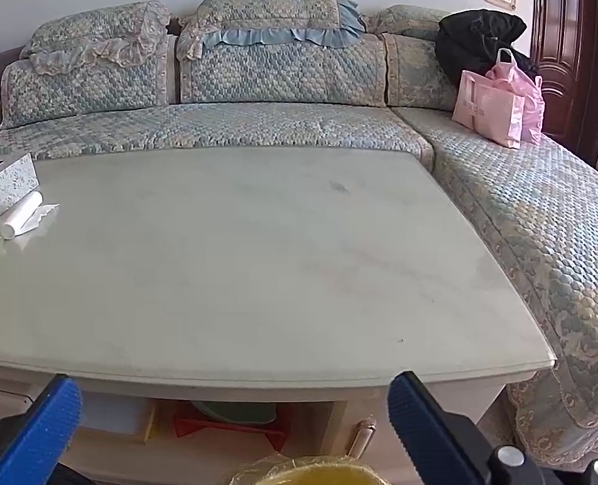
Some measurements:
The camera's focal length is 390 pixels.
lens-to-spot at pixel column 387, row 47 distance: 1.637 m.
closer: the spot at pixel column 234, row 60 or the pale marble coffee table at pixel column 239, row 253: The pale marble coffee table at pixel column 239, row 253.
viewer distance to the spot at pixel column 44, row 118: 1.504 m.
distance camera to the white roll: 0.587 m.
